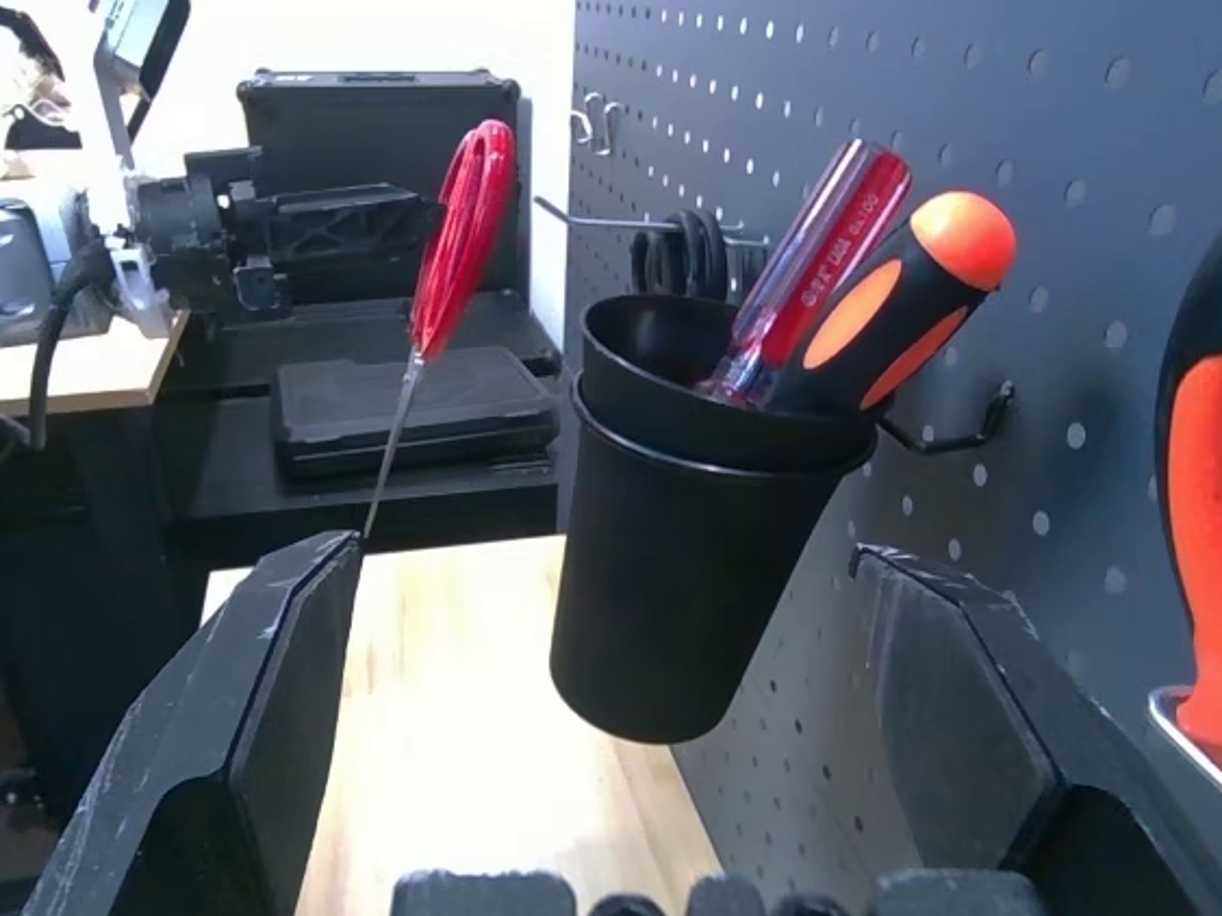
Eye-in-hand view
Question: need width of the red-handled screwdriver at column 901, row 304
Measure in centimetres.
Answer: 2.5

Question: Which of these two is further from the camera: the black case at column 326, row 129, the red-handled screwdriver at column 901, row 304?
Answer: black case

Question: Please give distance of the black case at column 326, row 129 from the red-handled screwdriver at column 901, row 304. Measure in centimetres.
Answer: 141.4

